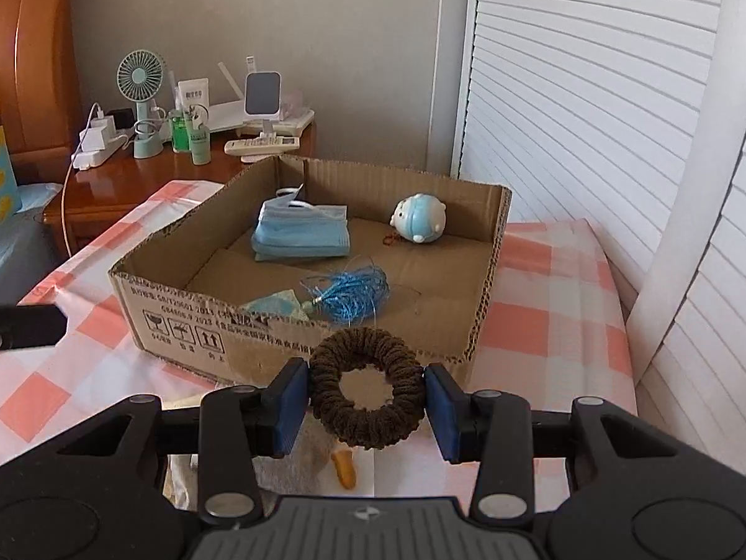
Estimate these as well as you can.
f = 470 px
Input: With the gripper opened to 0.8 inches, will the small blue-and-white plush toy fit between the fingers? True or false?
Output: False.
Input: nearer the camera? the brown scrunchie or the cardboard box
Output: The brown scrunchie.
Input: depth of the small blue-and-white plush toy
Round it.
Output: 17 inches.
